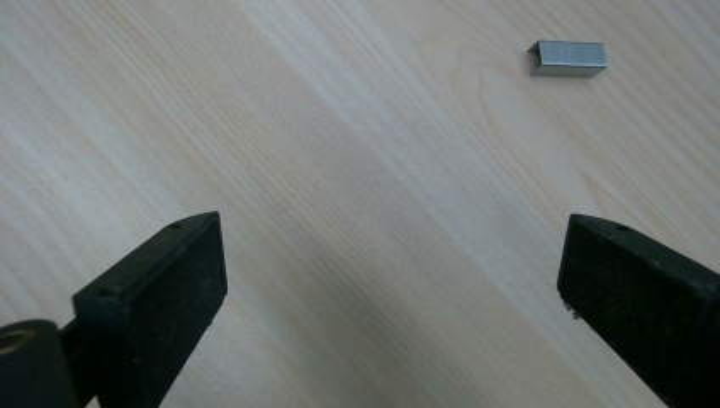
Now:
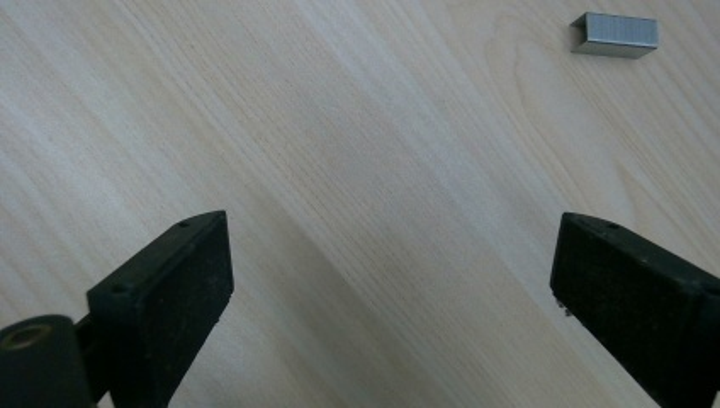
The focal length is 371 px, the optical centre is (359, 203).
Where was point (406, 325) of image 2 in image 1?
[393, 333]
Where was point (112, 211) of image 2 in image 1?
[119, 239]
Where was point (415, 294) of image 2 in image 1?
[399, 304]
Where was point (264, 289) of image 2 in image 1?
[258, 305]
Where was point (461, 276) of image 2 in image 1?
[442, 284]
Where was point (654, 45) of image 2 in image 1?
[604, 64]
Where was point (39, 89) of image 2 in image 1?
[57, 135]
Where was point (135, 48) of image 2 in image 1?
[138, 95]
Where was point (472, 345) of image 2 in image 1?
[458, 350]
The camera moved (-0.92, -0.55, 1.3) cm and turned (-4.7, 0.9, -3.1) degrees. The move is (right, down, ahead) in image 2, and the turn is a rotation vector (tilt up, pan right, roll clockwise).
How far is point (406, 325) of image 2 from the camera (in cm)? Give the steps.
Match in image 1: (393, 333)
Lens distortion: small
Without the rotation = (393, 333) rotated by (4.7, -0.9, 3.1) degrees = (380, 301)
Parallax in x = 380 - 406 = -26 px
Pixels from centre = 380 - 359 = 21 px
Depth = (focal length * move right - pixels from centre * move ahead) / parallax = (371 * (-0.92) - 21 * 1.3) / (-26) = (-341.32 - 27.3) / (-26) = -368.62 / (-26) = 14.2 cm
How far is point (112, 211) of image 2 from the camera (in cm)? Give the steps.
Match in image 1: (119, 239)
Lens distortion: small
Without the rotation = (119, 239) rotated by (4.7, -0.9, 3.1) degrees = (111, 195)
Parallax in y = 195 - 211 = -16 px
Pixels from centre = 195 - 203 = -8 px
Depth = (focal length * move down - pixels from centre * move ahead) / parallax = (371 * (-0.55) - (-8) * 1.3) / (-16) = (-204.05 - (-10.4)) / (-16) = -193.65 / (-16) = 12.1 cm
